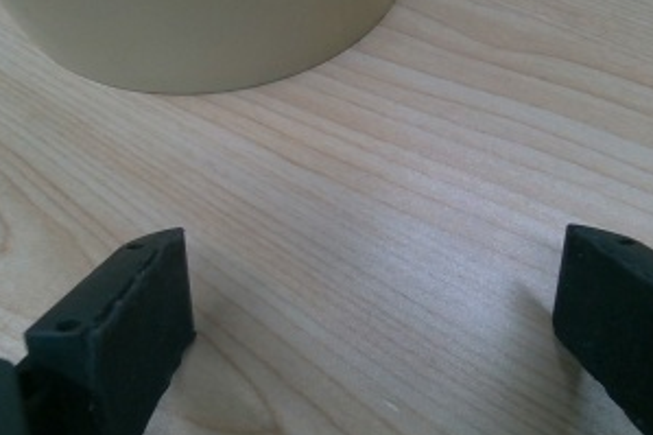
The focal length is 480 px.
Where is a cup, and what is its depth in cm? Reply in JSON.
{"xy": [158, 25], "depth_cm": 11.3}
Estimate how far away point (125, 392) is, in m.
0.064
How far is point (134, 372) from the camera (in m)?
0.066
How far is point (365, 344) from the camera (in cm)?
10.0
